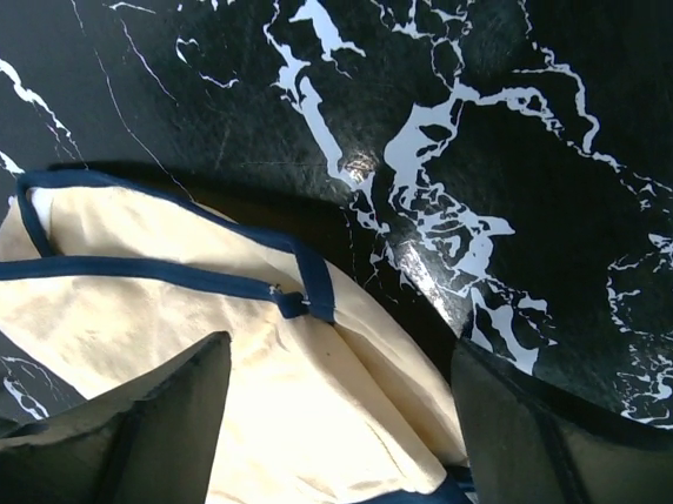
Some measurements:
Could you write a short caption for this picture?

A gripper hovers over a trimmed piece of cloth on a marble-patterned surface.

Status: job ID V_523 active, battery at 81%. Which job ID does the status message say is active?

The active job ID is V_523.

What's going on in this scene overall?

A folded cream-colored cloth with dark blue trim lies on a glossy black surface streaked with white veins. Two dark gripper fingers reach in from the bottom of the view, on either side of part of the cloth.

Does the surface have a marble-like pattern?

Yes, it does.

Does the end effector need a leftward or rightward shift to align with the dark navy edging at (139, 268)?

Left

